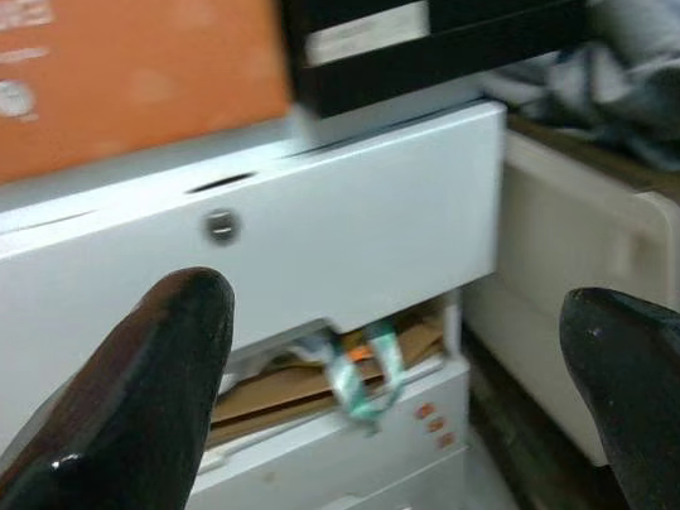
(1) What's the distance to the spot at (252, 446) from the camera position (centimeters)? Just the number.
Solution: 56.5
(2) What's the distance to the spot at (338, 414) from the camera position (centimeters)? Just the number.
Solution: 57.6
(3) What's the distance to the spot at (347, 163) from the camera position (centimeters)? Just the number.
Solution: 37.8
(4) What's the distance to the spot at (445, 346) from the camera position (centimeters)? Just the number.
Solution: 59.6
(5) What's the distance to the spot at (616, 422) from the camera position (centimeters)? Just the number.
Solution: 7.9
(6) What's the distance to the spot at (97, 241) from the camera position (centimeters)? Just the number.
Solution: 34.1
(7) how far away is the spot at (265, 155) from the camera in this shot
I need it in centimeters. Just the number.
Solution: 38.3
